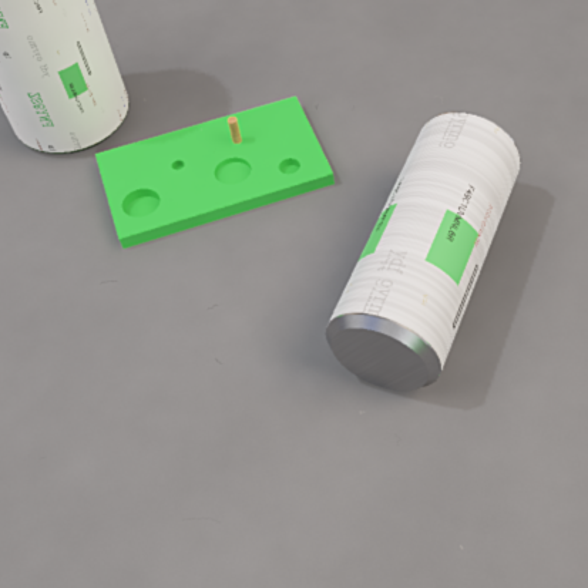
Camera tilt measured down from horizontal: 53 degrees
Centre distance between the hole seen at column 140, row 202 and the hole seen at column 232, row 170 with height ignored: 0.051 m
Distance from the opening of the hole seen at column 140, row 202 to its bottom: 0.006 m
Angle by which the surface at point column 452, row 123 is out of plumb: 75 degrees
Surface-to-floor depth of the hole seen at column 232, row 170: 0.004 m
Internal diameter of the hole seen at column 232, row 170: 0.020 m
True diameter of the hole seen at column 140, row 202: 0.020 m
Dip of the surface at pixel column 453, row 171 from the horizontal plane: 8 degrees
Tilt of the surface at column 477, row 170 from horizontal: 30 degrees
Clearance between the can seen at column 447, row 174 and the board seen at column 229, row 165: 0.044 m
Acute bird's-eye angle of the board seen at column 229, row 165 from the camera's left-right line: 17 degrees
